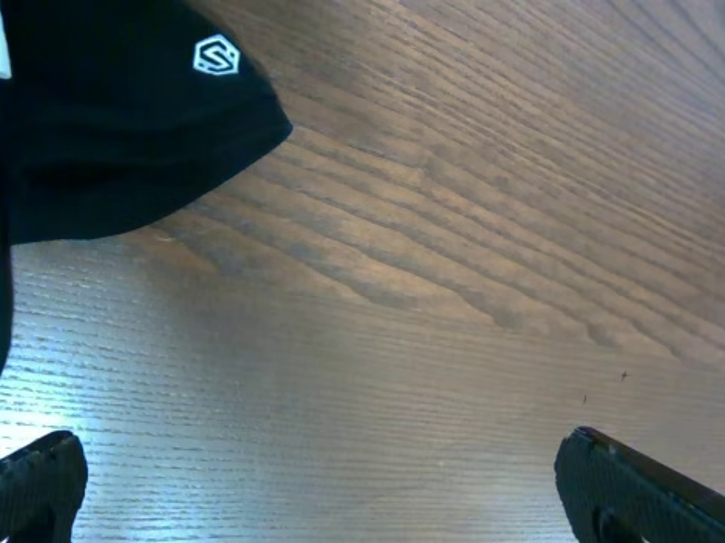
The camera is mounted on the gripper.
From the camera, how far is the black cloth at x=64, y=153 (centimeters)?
Depth: 16.9 centimeters.
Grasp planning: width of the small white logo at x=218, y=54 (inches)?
I'd put it at 0.7 inches.
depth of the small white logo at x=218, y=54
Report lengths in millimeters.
Looks like 193 millimeters.
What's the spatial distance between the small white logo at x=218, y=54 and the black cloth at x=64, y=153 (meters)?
Somewhere around 0.069 meters.
